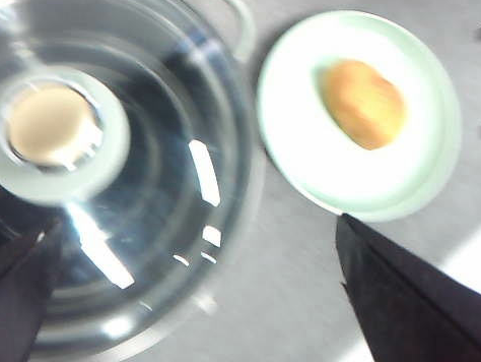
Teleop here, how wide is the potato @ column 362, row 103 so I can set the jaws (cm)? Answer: approximately 6.2 cm
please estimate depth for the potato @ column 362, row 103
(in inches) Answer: approximately 16.7 in
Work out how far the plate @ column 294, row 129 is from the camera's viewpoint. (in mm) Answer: approximately 451 mm
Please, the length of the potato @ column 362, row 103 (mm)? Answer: approximately 92 mm
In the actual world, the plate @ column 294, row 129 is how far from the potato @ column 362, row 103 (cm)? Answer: approximately 6.8 cm
